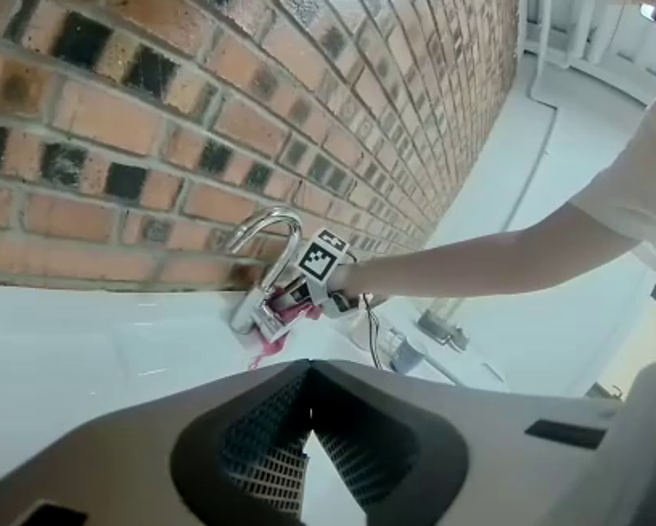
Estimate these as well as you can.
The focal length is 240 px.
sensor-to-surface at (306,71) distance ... 0.288 m.
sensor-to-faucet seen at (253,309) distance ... 0.428 m.
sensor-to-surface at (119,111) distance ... 0.170 m.
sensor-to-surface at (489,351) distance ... 1.390 m.
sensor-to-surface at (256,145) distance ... 0.315 m.
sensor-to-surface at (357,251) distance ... 0.816 m.
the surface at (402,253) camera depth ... 1.264 m.
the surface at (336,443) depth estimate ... 0.091 m.
